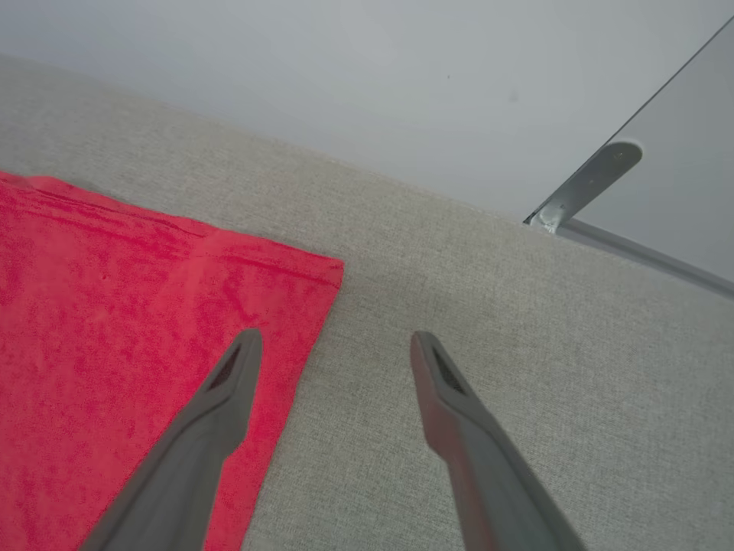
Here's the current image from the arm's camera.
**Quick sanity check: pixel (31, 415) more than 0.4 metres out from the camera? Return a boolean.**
False

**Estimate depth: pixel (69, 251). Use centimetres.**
Roughly 22.8 centimetres.

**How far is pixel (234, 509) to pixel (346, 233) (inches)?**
Roughly 6.9 inches.

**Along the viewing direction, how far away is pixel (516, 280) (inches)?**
Roughly 9.9 inches.

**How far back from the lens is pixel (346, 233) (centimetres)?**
Roughly 25.5 centimetres.

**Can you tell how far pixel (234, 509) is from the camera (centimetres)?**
Roughly 17.5 centimetres.

